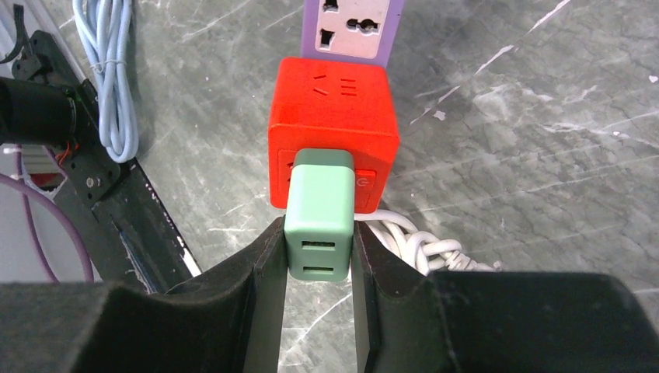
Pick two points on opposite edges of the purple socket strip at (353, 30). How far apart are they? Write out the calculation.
Real size ~ 4.8 cm
Opposite edges: (302, 27), (394, 33)
Apparent size = sqrt((394 - 302)**2 + (33 - 27)**2) = 92 px
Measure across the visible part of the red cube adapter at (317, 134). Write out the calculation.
Real size ~ 5.7 cm
Opposite edges: (268, 131), (399, 139)
Apparent size = sqrt((399 - 268)**2 + (139 - 131)**2) = 131 px
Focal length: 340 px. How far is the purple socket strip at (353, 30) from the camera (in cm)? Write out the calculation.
Depth = focal length * real size / apparent size = 340 * 4.8 / 92 = 17.7 cm
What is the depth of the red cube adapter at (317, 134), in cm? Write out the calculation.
Depth = focal length * real size / apparent size = 340 * 5.7 / 131 = 14.8 cm
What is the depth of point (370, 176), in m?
0.160
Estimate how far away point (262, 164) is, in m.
0.293
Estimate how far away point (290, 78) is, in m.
0.165
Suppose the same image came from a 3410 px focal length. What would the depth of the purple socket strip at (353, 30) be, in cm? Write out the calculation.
Depth = focal length * real size / apparent size = 3410 * 4.8 / 92 = 177.9 cm
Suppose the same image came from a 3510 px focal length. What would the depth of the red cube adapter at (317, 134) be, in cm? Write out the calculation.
Depth = focal length * real size / apparent size = 3510 * 5.7 / 131 = 152.7 cm
